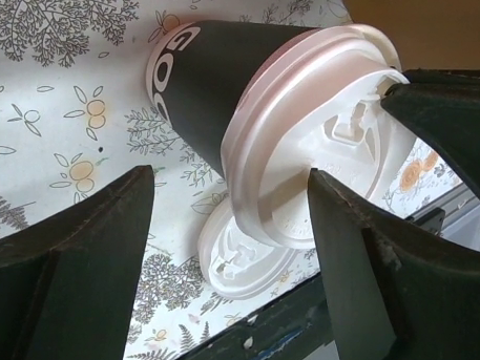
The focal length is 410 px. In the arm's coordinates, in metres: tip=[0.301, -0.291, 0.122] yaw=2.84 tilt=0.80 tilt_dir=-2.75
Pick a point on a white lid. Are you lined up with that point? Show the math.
White lid: at (311, 129)
Where the gripper would land if lowered vertically: (230, 177)
Gap right in the picture ≈ 0.019 m
Gap up in the picture ≈ 0.020 m
Picture right, in the arm's axes = (cos(yaw), sin(yaw)) = (cos(2.84), sin(2.84)) = (-0.955, 0.297)
Picture up, in the arm's axes = (-sin(yaw), cos(yaw)) = (-0.297, -0.955)
Move = gap right * picture right + gap up * picture up = 0.019 * (-0.955, 0.297) + 0.020 * (-0.297, -0.955) = (-0.024, -0.013) m
Goal = tip + move = (0.301, -0.291) + (-0.024, -0.013) = (0.277, -0.304) m
Length of the move = sqrt((-0.024)^2 + (-0.013)^2) = 0.027 m
Lined up (within 0.02 m)? 0.027 >= 0.02, so no
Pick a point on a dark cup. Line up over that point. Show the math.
Dark cup: at (206, 87)
Where the gripper would land if lowered vertically: (230, 177)
Gap right in the picture ≈ 0.012 m (as if seen from straight overhead; perspective puts the point's pixel left of the landing spot)
Gap up in the picture ≈ 0.023 m
Picture right, in the arm's axes = (cos(yaw), sin(yaw)) = (cos(2.84), sin(2.84)) = (-0.955, 0.297)
Picture up, in the arm's axes = (-sin(yaw), cos(yaw)) = (-0.297, -0.955)
Move = gap right * picture right + gap up * picture up = 0.012 * (-0.955, 0.297) + 0.023 * (-0.297, -0.955) = (-0.018, -0.018) m
Goal = tip + move = (0.301, -0.291) + (-0.018, -0.018) = (0.283, -0.309) m
Length of the move = sqrt((-0.018)^2 + (-0.018)^2) = 0.025 m
Lined up before the move (within 0.02 m)? 0.025 >= 0.02, so no
